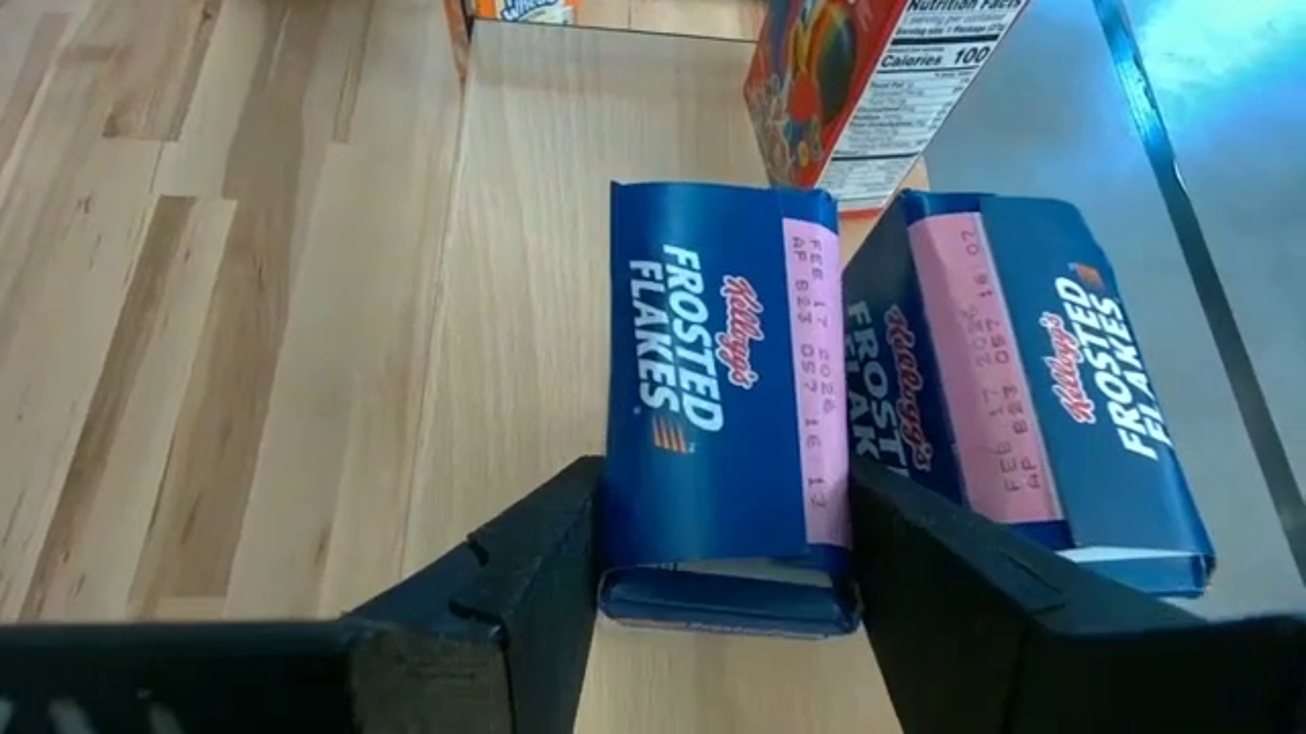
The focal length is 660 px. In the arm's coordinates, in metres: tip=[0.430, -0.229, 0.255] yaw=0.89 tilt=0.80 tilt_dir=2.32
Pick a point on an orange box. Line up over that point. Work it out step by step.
Orange box: at (864, 70)
Spot straight below the gripper: (727, 480)
Gap right in the image ≈ 0.052 m
Gap up in the image ≈ 0.131 m
Image right, in the arm's axes = (cos(yaw), sin(yaw)) = (cos(0.89), sin(0.89)) = (0.629, 0.777)
Image up, in the arm's axes = (-sin(yaw), cos(yaw)) = (-0.777, 0.629)
Move = gap right × image right + gap up × image up = 0.052 × (0.629, 0.777) + 0.131 × (-0.777, 0.629) = (-0.069, 0.123) m
Goal = tip + move = (0.430, -0.229) + (-0.069, 0.123) = (0.361, -0.106) m
Distance to move = √((-0.069)² + 0.123²) = 0.141 m
Lined up before the move (within 0.02 m)? 0.141 ≥ 0.02, so no
